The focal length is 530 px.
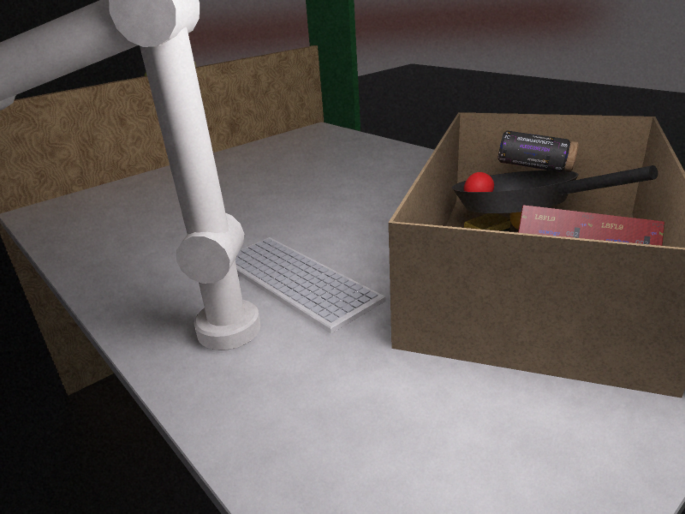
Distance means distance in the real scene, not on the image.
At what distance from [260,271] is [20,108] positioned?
2.912ft

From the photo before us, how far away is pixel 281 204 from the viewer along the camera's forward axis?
1385 mm

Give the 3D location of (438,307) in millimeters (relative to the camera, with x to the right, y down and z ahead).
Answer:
(140, 74, 775)

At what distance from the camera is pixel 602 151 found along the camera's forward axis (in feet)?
3.786

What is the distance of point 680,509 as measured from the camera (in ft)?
1.901

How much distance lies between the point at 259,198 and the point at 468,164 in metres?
0.554

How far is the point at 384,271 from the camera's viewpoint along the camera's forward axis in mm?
1053

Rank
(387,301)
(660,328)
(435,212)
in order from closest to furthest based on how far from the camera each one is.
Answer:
(660,328) < (387,301) < (435,212)

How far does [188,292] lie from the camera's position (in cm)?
103.1

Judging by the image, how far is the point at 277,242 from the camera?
1165 millimetres

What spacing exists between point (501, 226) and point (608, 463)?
0.599 metres

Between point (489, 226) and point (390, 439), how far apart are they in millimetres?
591

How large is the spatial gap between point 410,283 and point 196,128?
369mm

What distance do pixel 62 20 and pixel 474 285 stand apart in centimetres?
63.0

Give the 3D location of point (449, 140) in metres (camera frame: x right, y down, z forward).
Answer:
(0.227, -0.247, 1.124)

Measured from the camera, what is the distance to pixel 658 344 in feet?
2.252

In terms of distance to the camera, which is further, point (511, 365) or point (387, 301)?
point (387, 301)

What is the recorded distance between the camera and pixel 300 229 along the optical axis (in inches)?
49.08

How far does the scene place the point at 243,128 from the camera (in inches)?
73.50

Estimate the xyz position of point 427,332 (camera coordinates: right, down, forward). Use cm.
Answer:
(12.9, 11.4, 80.3)

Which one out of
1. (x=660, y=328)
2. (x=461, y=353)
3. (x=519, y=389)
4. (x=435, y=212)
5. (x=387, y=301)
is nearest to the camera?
(x=660, y=328)

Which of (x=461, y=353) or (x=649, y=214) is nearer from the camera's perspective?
(x=461, y=353)
